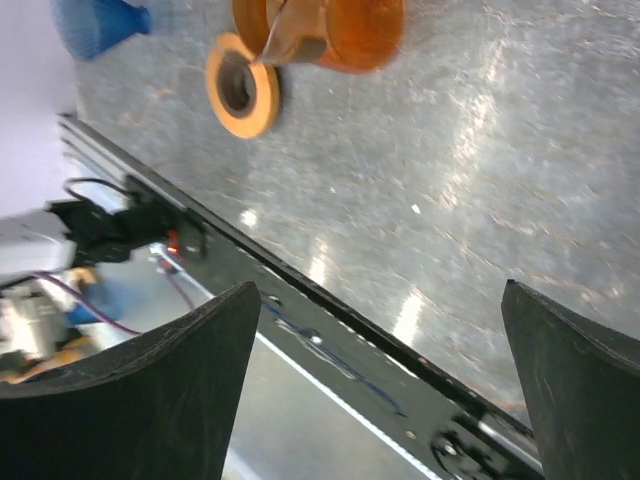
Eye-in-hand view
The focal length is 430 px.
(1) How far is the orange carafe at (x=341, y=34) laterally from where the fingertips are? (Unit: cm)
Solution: About 2.7 centimeters left, I think.
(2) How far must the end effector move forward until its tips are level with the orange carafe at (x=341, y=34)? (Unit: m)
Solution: I'd say 0.227 meters.
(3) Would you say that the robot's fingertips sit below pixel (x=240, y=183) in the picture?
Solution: Yes.
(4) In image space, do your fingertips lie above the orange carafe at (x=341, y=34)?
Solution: No.
